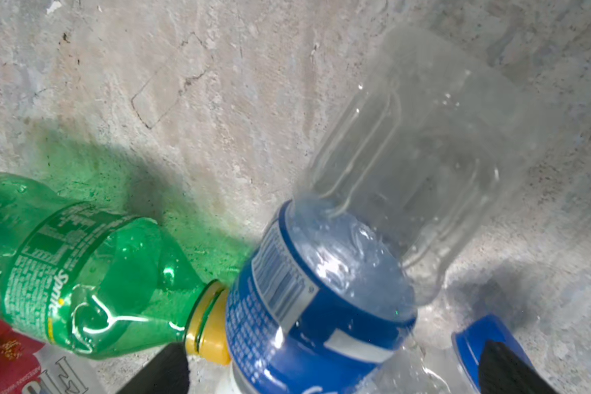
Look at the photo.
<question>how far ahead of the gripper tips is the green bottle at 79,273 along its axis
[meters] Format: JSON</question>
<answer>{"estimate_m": 0.046}</answer>
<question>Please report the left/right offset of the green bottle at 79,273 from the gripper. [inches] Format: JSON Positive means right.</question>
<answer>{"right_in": -4.0}</answer>
